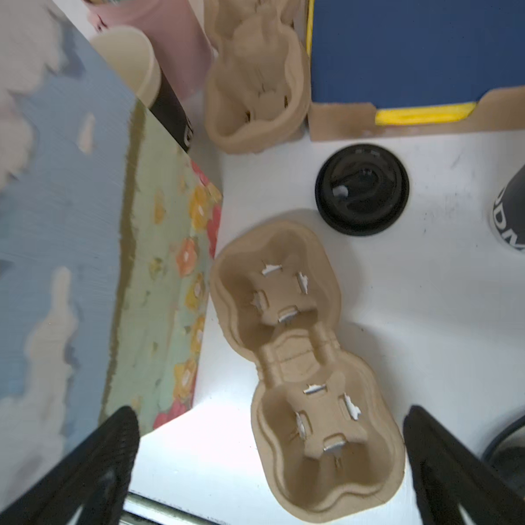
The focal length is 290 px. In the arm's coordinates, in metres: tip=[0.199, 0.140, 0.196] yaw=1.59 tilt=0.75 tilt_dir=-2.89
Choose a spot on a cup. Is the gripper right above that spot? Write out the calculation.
Cup: pixel (122, 44)
Where the gripper would land: (306, 372)
Offset right in the image ≈ -0.148 m
Offset up in the image ≈ 0.261 m
Image right, in the arm's axes = (cos(yaw), sin(yaw)) = (cos(1.59), sin(1.59)) = (-0.019, 1.000)
Image up, in the arm's axes = (-sin(yaw), cos(yaw)) = (-1.000, -0.019)
Move = offset right * image right + offset up * image up = -0.148 * (-0.019, 1.000) + 0.261 * (-1.000, -0.019) = (-0.258, -0.153) m
Target = tip + move = (0.199, 0.140) + (-0.258, -0.153) = (-0.059, -0.013) m
Distance to move = sqrt((-0.258)^2 + (-0.153)^2) = 0.300 m
Lined up (within 0.02 m)? 0.300 >= 0.02, so no
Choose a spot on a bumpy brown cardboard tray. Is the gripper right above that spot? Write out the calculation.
Bumpy brown cardboard tray: pixel (329, 440)
Where the gripper would land: (306, 372)
Offset right in the image ≈ 0.014 m
Offset up in the image ≈ -0.055 m
Image right, in the arm's axes = (cos(yaw), sin(yaw)) = (cos(1.59), sin(1.59)) = (-0.019, 1.000)
Image up, in the arm's axes = (-sin(yaw), cos(yaw)) = (-1.000, -0.019)
Move = offset right * image right + offset up * image up = 0.014 * (-0.019, 1.000) + (-0.055) * (-1.000, -0.019) = (0.055, 0.015) m
Target = tip + move = (0.199, 0.140) + (0.055, 0.015) = (0.254, 0.155) m
Distance to move = sqrt(0.055^2 + 0.015^2) = 0.057 m
Lined up (within 0.02 m)? 0.057 >= 0.02, so no
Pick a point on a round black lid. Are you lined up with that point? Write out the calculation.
Round black lid: pixel (361, 181)
Where the gripper would land: (306, 372)
Offset right in the image ≈ 0.056 m
Offset up in the image ≈ 0.159 m
Image right, in the arm's axes = (cos(yaw), sin(yaw)) = (cos(1.59), sin(1.59)) = (-0.019, 1.000)
Image up, in the arm's axes = (-sin(yaw), cos(yaw)) = (-1.000, -0.019)
Move = offset right * image right + offset up * image up = 0.056 * (-0.019, 1.000) + 0.159 * (-1.000, -0.019) = (-0.160, 0.053) m
Target = tip + move = (0.199, 0.140) + (-0.160, 0.053) = (0.039, 0.193) m
Distance to move = sqrt((-0.160)^2 + 0.053^2) = 0.169 m
Lined up (within 0.02 m)? 0.169 >= 0.02, so no
